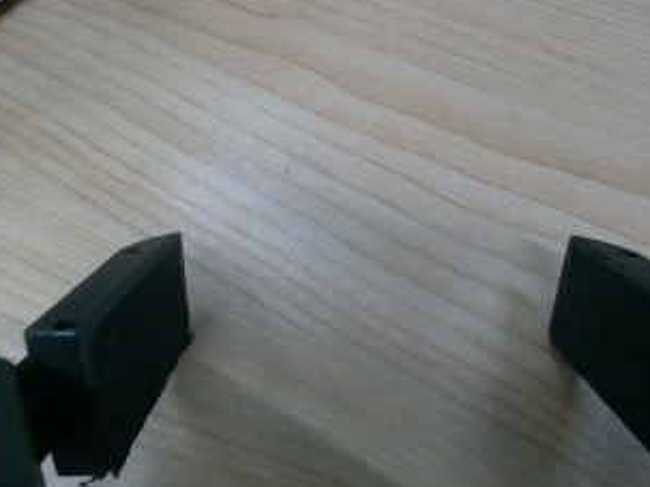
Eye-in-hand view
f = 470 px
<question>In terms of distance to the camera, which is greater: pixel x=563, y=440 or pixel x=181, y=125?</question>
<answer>pixel x=181, y=125</answer>
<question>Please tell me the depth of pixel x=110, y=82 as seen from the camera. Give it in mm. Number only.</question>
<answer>135</answer>
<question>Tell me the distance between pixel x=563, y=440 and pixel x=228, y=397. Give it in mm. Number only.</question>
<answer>67</answer>
